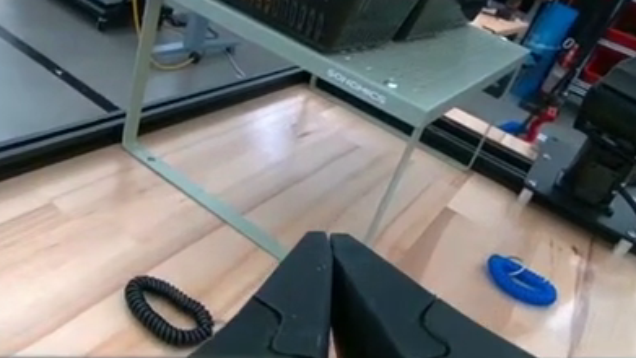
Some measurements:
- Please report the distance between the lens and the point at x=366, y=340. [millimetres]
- I'd estimate 77 millimetres.
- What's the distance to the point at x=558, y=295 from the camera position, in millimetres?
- It's 467 millimetres away.
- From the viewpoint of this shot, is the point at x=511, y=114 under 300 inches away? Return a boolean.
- true
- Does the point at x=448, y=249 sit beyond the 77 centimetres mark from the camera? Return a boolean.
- false
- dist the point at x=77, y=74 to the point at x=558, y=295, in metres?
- roughly 2.296 metres
